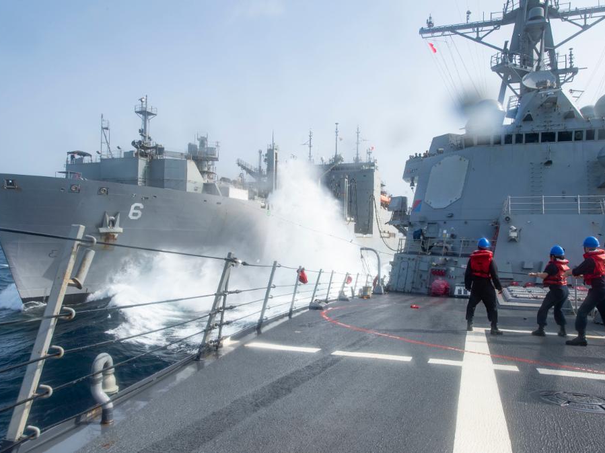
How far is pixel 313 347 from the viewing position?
5.23 m

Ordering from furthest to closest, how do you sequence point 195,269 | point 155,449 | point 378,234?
point 378,234 → point 195,269 → point 155,449

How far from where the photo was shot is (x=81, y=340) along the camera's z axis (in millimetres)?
11064

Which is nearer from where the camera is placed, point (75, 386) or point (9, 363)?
point (75, 386)

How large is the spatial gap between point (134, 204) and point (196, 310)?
4832 millimetres

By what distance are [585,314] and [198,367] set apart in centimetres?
450

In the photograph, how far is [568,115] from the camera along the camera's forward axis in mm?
14480

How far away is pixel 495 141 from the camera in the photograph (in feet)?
48.9

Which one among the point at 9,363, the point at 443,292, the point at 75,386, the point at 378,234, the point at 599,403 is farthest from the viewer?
the point at 378,234

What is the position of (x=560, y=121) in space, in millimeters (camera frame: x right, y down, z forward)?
(8076, -3272, 14332)

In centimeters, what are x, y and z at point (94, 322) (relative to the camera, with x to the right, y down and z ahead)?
(-602, 278, 1295)

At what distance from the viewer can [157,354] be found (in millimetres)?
9664

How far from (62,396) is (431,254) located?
10747mm

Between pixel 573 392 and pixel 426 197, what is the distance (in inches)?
484

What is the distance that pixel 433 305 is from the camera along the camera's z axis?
10.2 meters

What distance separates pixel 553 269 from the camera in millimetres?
6047

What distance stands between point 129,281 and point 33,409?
11841 mm

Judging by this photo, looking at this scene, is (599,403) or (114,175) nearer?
(599,403)

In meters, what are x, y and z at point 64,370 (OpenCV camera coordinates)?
(-4.43, 2.69, 8.33)

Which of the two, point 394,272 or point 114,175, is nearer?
point 394,272

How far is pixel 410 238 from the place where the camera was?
51.4ft

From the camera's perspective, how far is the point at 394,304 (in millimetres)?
10332

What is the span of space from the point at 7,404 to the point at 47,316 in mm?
6109
